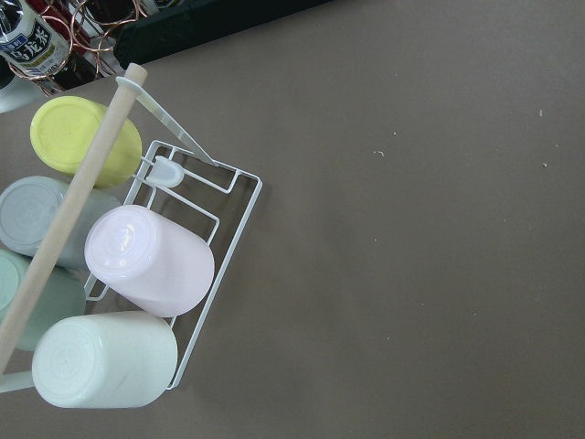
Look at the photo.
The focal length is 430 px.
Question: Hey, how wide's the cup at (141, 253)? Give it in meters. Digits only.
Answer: 0.063

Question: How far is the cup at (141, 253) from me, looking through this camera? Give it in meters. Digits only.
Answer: 0.285

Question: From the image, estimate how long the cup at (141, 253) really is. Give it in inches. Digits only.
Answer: 3.9

